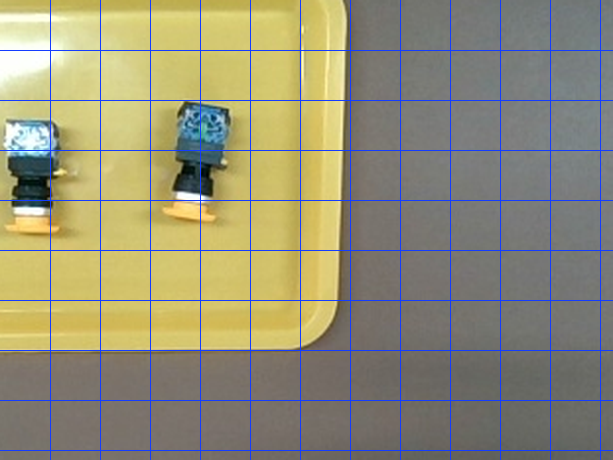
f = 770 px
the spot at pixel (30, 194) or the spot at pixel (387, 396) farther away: the spot at pixel (387, 396)
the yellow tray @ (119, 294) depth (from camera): 56 centimeters
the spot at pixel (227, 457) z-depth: 59 centimeters
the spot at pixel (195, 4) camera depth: 55 centimeters
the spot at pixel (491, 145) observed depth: 60 centimeters
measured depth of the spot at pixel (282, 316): 58 centimeters
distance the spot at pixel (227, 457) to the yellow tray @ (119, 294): 15 centimeters
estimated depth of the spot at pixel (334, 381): 60 centimeters
